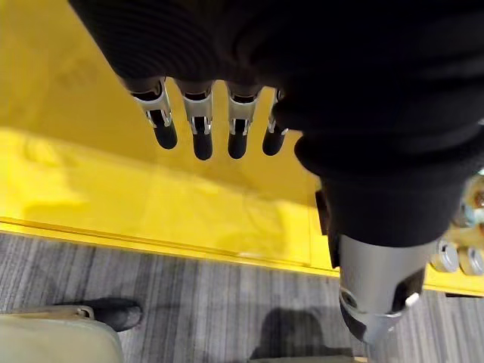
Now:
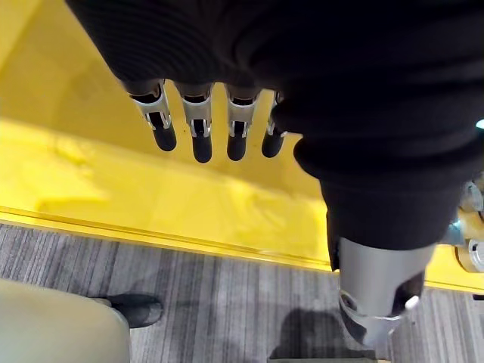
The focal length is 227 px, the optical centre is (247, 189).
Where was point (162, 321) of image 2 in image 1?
[142, 325]
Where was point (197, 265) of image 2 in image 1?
[178, 268]
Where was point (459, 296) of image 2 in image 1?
[432, 293]
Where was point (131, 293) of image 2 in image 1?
[109, 296]
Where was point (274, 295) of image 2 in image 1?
[255, 295]
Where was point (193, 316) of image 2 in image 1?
[174, 318]
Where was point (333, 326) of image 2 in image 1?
[312, 324]
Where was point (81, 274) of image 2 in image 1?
[56, 277]
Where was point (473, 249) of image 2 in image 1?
[443, 249]
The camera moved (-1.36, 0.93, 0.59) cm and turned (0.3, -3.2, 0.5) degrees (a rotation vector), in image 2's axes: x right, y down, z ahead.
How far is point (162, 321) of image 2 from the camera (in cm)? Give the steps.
In image 1: (142, 325)
Lens distortion: small
With the camera's turn undone = (142, 325) rotated by (-0.3, 3.2, -0.5) degrees = (158, 324)
Parallax in x = 158 - 162 = -4 px, too small to triangulate
Depth ≈ 52.4 cm
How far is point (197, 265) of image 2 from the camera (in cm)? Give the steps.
In image 1: (178, 268)
Lens distortion: small
With the camera's turn undone = (178, 268) rotated by (-0.3, 3.2, -0.5) degrees = (192, 269)
Parallax in x = 192 - 197 = -5 px, too small to triangulate
Depth ≈ 58.8 cm
